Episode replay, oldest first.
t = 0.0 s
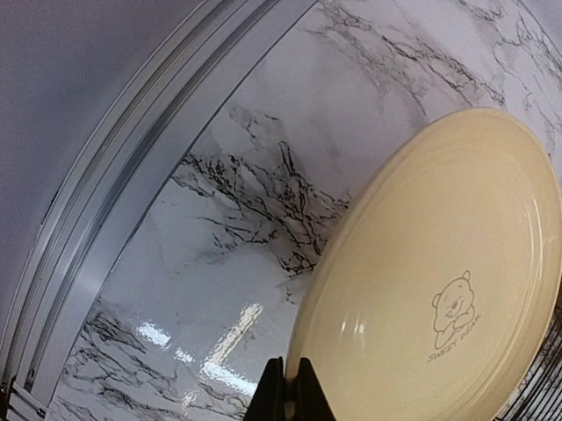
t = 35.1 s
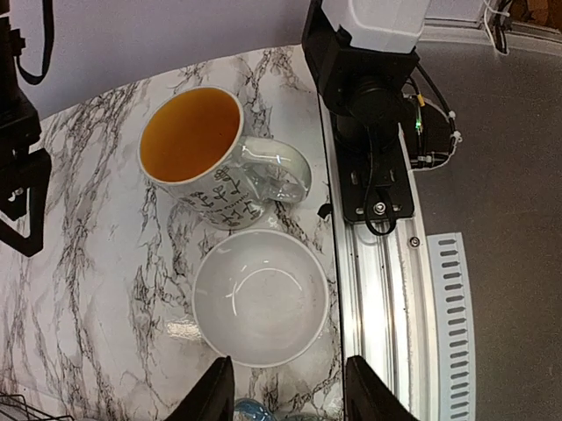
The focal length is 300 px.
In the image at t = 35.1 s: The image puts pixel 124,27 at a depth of 337 millimeters.
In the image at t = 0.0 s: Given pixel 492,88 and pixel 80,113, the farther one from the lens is pixel 492,88.
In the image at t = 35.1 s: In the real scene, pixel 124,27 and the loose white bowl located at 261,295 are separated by 426 millimeters, point to point.
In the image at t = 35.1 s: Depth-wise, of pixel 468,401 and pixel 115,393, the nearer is pixel 468,401.
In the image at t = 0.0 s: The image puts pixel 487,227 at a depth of 130 millimeters.
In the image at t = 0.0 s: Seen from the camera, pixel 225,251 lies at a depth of 168 millimeters.
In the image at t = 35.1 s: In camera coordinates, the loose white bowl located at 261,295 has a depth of 272 millimeters.
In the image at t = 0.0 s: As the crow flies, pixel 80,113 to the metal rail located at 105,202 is 59 millimeters.
